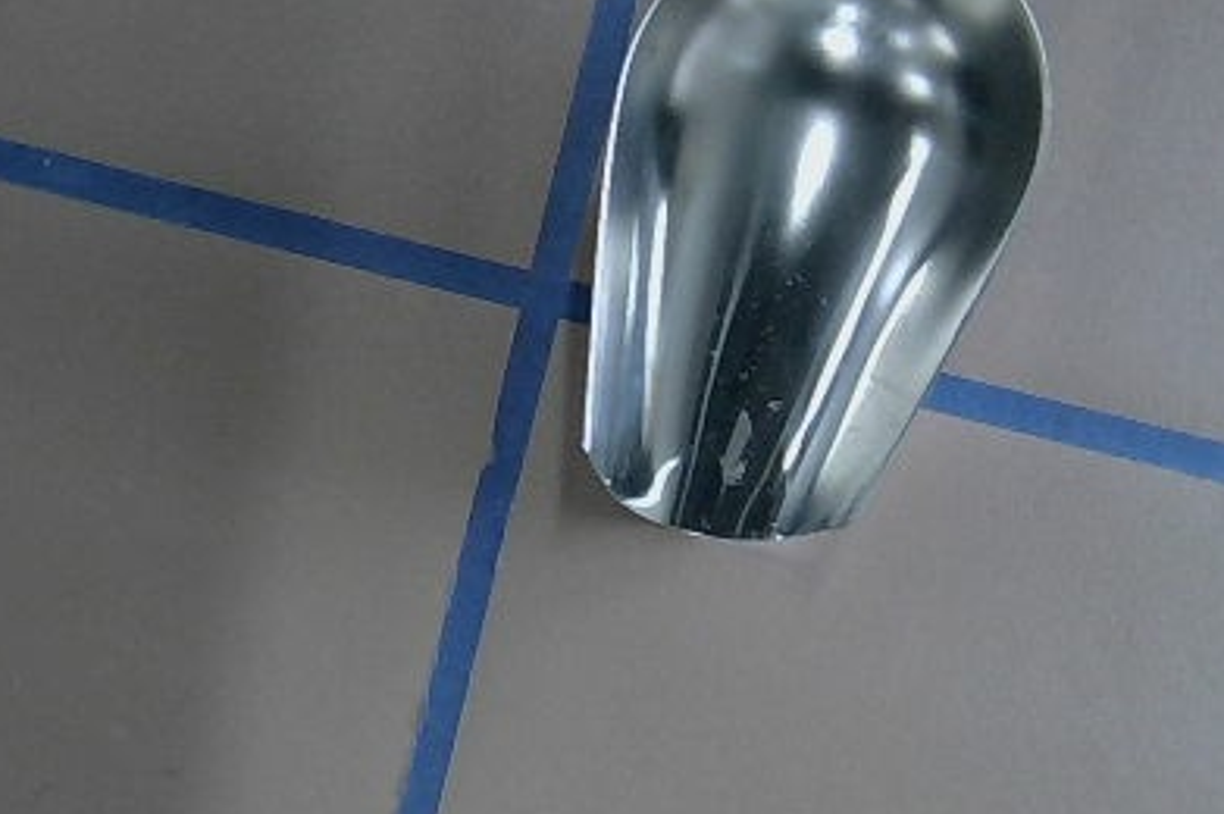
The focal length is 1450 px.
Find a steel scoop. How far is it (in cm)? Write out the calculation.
Position in the image: (828, 129)
Endpoints: (615, 113), (1017, 208)
Size in the image = sqrt((1017 - 615)**2 + (208 - 113)**2) = 413 px
Actual size ~ 9.4 cm
Distance from the camera = focal length * actual size / size in the image = 1450 * 9.4 / 413 = 33.0 cm
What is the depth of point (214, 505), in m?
0.36
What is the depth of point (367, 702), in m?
0.36
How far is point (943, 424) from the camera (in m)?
0.37
